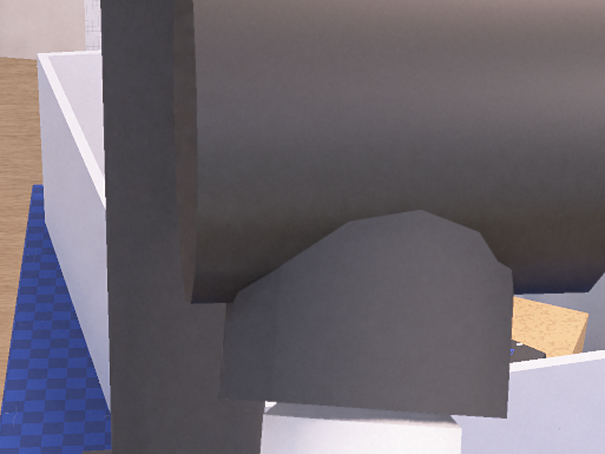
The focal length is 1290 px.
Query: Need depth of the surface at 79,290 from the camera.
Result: 42.1 inches.
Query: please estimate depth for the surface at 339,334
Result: 10.7 inches.
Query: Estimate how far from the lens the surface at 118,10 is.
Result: 17.3 inches.
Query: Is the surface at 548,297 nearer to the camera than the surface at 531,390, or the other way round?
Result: The surface at 531,390.
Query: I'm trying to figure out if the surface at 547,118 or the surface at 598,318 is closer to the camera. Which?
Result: The surface at 547,118.
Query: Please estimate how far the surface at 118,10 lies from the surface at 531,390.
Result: 15.7 inches.
